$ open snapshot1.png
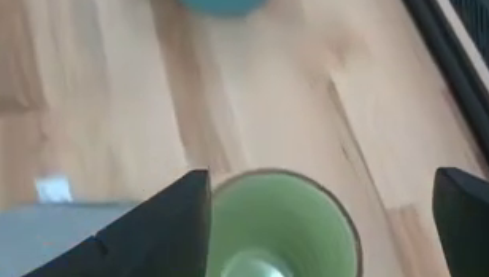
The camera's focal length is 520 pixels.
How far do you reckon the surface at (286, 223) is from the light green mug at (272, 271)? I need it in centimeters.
I'd say 5.8 cm.

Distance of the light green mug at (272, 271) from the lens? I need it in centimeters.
Maybe 35.5 cm.

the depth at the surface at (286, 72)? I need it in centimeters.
About 42.6 cm.

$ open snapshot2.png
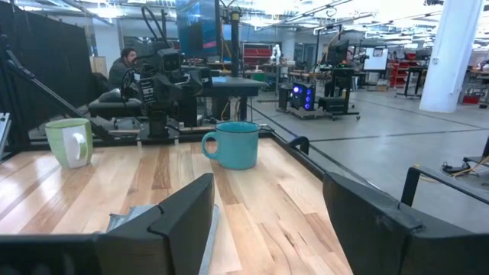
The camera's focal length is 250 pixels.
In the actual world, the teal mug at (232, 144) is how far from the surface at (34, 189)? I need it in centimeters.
Best guess: 40.7 cm.

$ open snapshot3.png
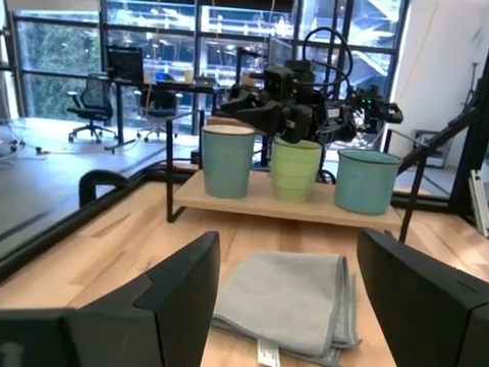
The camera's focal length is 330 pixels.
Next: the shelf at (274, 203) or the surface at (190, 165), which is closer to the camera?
The shelf at (274, 203) is the nearer one.

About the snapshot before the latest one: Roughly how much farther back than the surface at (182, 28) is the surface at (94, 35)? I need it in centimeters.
Just about 356.2 cm.

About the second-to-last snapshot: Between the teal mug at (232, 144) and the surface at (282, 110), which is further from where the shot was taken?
The farther one is the surface at (282, 110).

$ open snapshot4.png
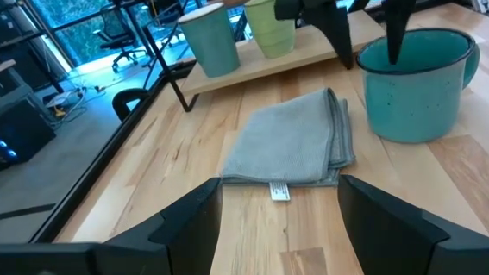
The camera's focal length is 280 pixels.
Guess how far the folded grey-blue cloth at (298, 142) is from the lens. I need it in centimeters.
The depth is 36.2 cm.

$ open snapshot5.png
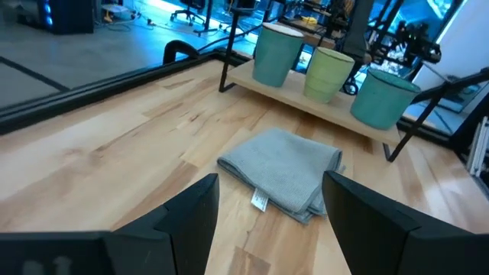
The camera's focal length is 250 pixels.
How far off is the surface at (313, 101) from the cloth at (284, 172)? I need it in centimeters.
Best guess: 25.0 cm.

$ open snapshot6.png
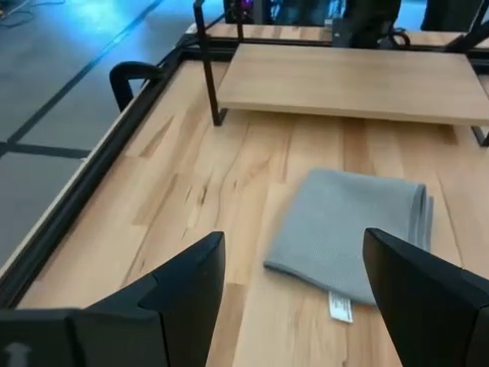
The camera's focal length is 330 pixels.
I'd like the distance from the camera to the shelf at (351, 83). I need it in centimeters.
It's about 50.8 cm away.

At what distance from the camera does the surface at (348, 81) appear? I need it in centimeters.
I'd estimate 51.5 cm.

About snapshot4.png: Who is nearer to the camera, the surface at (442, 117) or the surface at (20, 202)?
Looks like the surface at (442, 117).

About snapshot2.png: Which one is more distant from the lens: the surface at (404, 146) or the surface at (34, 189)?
The surface at (404, 146).

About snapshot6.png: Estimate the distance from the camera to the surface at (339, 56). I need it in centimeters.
That's 57.2 cm.

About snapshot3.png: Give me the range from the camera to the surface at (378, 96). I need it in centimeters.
I'd estimate 198.2 cm.

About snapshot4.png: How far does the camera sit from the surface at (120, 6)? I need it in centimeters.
It's roughly 353.9 cm from the lens.

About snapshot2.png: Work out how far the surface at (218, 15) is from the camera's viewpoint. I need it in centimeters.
Depth: 92.7 cm.

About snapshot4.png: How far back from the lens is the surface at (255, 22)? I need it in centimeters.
It's about 51.7 cm away.

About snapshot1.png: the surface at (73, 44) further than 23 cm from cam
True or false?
true

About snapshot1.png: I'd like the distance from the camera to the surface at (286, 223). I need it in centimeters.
I'd estimate 31.1 cm.

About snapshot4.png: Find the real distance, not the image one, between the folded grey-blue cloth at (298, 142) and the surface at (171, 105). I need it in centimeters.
Approximately 37.6 cm.

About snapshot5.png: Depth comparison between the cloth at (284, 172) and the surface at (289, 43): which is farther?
The surface at (289, 43) is more distant.

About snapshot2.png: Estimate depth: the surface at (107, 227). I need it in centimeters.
It's 38.2 cm away.

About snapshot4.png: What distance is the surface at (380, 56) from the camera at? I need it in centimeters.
Close to 33.6 cm.

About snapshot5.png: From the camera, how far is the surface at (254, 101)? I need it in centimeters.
The surface at (254, 101) sits about 58.3 cm away.

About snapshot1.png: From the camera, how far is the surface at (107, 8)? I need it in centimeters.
The surface at (107, 8) sits about 44.1 cm away.

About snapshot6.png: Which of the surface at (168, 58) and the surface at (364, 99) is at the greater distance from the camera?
The surface at (168, 58).

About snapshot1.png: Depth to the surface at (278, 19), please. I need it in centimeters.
Close to 44.9 cm.

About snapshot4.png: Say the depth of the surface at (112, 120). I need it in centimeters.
Roughly 309.7 cm from the viewpoint.

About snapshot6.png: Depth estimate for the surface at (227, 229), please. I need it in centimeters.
Roughly 39.0 cm.

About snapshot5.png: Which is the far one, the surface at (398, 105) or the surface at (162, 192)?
That would be the surface at (398, 105).

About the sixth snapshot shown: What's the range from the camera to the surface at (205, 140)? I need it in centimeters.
Close to 50.5 cm.

